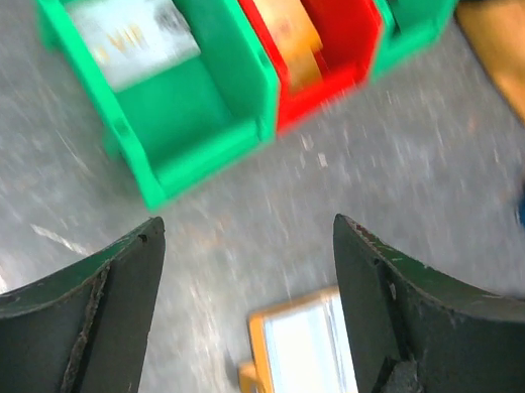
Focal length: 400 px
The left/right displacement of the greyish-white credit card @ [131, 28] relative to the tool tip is 9.1 cm left.
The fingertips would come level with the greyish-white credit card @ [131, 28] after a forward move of 20.1 cm.
